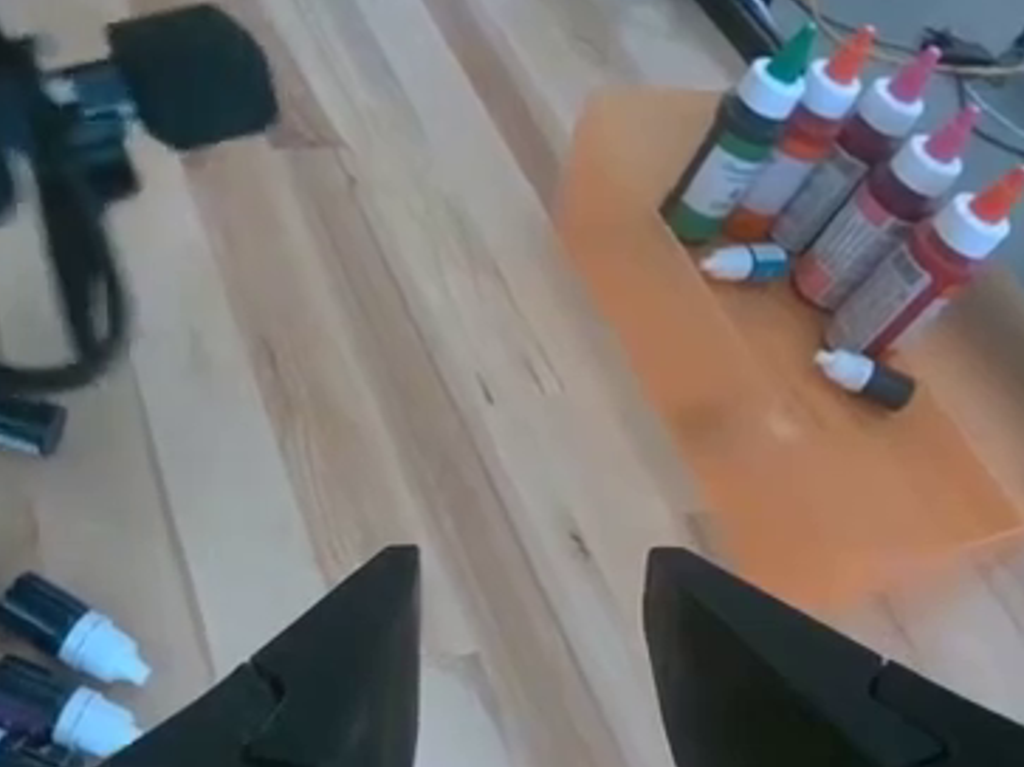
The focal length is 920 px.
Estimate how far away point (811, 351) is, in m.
0.468
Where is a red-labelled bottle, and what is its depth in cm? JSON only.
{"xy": [926, 272], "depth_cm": 41.5}
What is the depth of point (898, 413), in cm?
46.0
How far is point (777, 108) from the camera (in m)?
0.422
